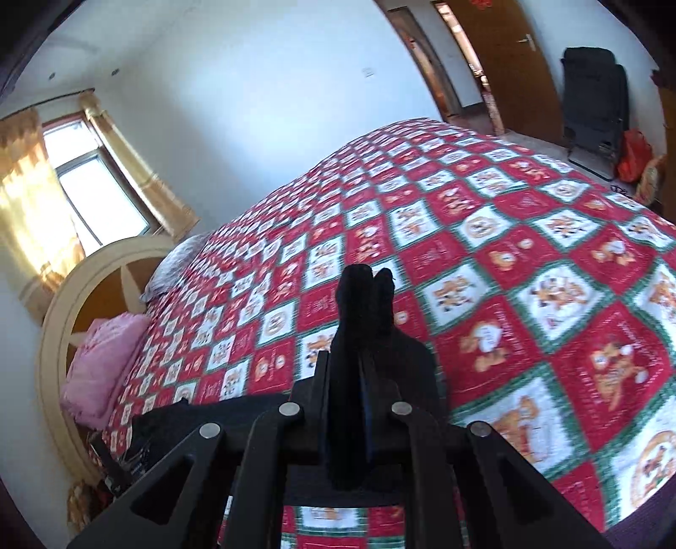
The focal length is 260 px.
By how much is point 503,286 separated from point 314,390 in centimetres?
25.5

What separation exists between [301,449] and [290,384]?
29.6cm

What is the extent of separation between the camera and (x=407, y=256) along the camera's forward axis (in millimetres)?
413

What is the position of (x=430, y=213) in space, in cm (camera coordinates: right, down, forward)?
(17.2, -14.9, 46.5)

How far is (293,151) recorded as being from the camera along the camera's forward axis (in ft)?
6.982

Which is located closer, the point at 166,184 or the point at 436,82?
the point at 166,184

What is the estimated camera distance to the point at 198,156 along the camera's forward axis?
2028mm

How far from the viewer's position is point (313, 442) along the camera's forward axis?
6.6 centimetres

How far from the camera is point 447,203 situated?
45.5 centimetres

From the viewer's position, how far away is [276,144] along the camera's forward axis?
6.792 feet

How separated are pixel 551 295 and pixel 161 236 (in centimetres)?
219.5

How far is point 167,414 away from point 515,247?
67.6 cm

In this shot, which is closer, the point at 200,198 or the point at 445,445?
the point at 445,445

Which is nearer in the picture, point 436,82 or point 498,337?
point 498,337

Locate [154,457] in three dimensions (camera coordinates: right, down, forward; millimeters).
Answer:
(-320, 285, 286)

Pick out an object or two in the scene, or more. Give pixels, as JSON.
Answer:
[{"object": "pants", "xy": [363, 304]}]

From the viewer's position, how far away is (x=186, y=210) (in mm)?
1796

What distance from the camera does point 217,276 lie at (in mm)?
840
